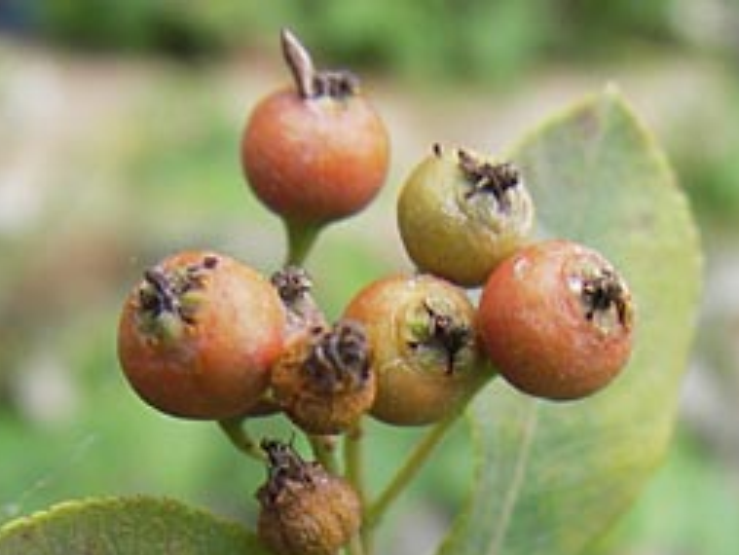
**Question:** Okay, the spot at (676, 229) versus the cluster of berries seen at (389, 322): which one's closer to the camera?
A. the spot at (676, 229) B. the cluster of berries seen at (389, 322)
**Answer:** B

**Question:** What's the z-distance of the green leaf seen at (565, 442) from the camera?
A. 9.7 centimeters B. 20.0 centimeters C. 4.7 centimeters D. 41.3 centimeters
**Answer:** B

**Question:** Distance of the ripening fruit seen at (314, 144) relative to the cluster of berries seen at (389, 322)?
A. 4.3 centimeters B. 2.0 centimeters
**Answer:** B

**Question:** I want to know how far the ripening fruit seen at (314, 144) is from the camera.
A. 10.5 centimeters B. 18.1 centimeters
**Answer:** B

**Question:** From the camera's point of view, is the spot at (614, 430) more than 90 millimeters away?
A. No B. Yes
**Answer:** B

